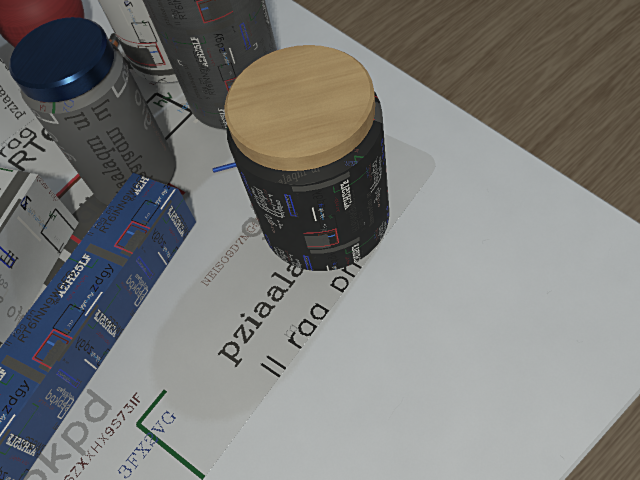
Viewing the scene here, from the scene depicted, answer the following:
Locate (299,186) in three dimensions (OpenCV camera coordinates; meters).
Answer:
(-0.011, -0.029, 0.339)

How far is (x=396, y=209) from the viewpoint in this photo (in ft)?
1.456

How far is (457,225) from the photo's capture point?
431mm

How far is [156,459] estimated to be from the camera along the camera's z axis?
14.76 inches

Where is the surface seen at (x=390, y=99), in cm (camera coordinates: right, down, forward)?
(5.5, -11.0, 49.8)

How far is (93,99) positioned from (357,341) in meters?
0.219

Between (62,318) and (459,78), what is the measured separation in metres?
1.454

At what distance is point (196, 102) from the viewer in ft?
1.577

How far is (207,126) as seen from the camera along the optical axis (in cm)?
50.9

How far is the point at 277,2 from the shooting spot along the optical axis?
578 mm

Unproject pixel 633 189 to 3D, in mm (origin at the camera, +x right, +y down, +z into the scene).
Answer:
(698, -112, 1417)

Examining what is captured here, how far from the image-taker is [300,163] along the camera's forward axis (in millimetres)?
328

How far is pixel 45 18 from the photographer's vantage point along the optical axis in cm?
53.1

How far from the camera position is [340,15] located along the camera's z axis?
1.848m

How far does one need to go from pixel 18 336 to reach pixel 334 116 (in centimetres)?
23.0

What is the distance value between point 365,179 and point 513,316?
0.129 metres

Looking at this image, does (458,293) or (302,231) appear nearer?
(302,231)

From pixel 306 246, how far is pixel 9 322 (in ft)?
0.682

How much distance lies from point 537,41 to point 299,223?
5.035ft

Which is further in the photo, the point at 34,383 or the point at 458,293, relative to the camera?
the point at 458,293
